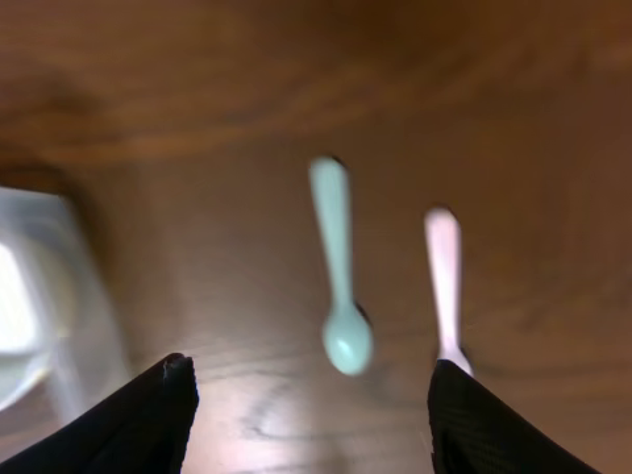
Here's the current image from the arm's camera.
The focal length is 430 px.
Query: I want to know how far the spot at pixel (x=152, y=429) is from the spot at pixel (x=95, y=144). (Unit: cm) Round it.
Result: 28 centimeters or so.
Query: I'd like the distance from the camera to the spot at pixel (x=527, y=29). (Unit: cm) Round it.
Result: 30 centimeters.
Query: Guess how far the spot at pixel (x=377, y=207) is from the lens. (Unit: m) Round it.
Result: It's 0.31 meters away.
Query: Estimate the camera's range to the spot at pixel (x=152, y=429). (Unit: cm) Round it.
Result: Estimated at 8 centimeters.
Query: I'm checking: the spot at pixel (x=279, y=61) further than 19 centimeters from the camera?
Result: Yes
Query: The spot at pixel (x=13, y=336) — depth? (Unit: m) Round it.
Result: About 0.27 meters.
